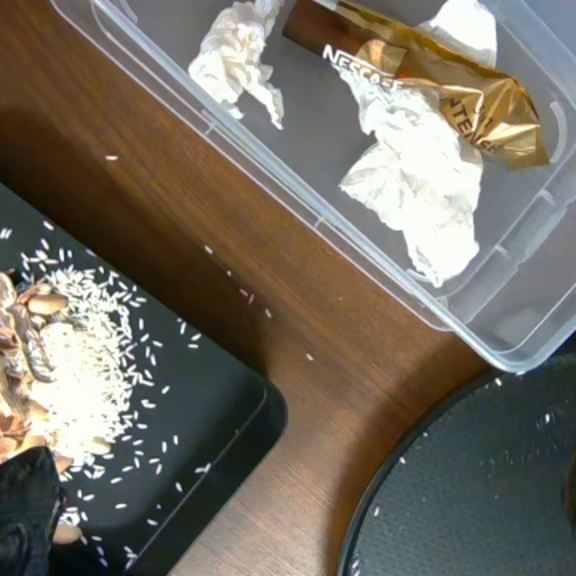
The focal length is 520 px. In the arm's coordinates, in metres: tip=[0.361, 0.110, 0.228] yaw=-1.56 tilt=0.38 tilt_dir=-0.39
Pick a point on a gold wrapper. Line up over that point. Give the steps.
Gold wrapper: at (373, 47)
Spot straight below the gripper: (256, 301)
Error right in the image ≈ 0.061 m
Error up in the image ≈ 0.144 m
Image right, in the arm's axes = (cos(yaw), sin(yaw)) = (cos(-1.56), sin(-1.56)) = (0.011, -1.000)
Image up, in the arm's axes = (-sin(yaw), cos(yaw)) = (1.000, 0.011)
Move = error right × image right + error up × image up = 0.061 × (0.011, -1.000) + 0.144 × (1.000, 0.011) = (0.145, -0.059) m
New position = tip + move = (0.361, 0.110) + (0.145, -0.059) = (0.506, 0.051) m
Length of the move = √(0.145² + (-0.059)²) = 0.157 m
Lined up already (within 0.02 m)? 0.157 ≥ 0.02, so no
